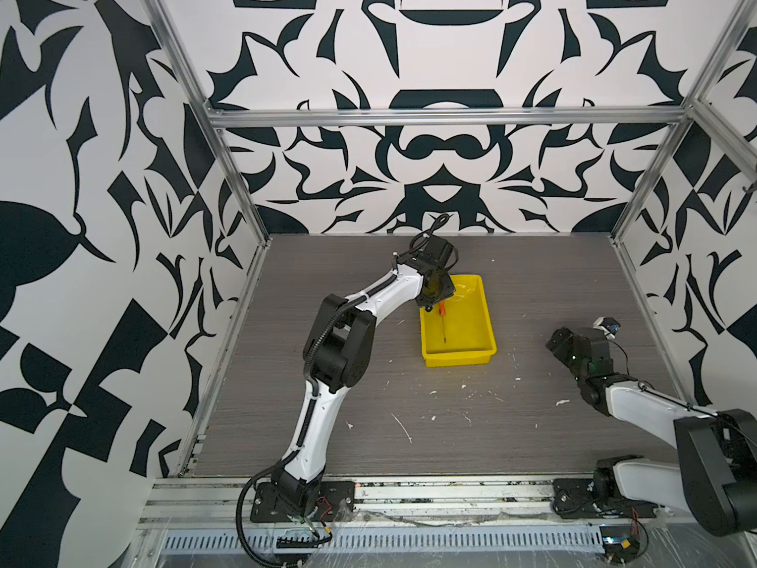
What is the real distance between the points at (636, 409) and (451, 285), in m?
0.467
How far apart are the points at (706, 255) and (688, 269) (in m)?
0.068
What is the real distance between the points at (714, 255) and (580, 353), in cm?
43.8
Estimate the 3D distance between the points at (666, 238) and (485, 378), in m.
0.645
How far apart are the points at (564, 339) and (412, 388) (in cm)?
37.4
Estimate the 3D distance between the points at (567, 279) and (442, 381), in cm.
49.4
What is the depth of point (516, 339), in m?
0.997
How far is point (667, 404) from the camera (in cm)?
53.4
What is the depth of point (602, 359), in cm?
71.2
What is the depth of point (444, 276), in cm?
93.2
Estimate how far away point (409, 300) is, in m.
0.732
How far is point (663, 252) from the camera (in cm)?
105.4
